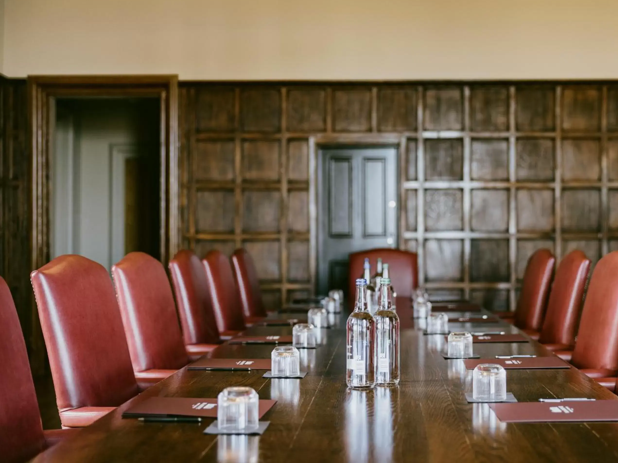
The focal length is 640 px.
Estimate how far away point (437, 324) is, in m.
2.71
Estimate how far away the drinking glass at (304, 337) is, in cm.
233.6
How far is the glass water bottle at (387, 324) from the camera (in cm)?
172.3
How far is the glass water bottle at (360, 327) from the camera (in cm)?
166.3
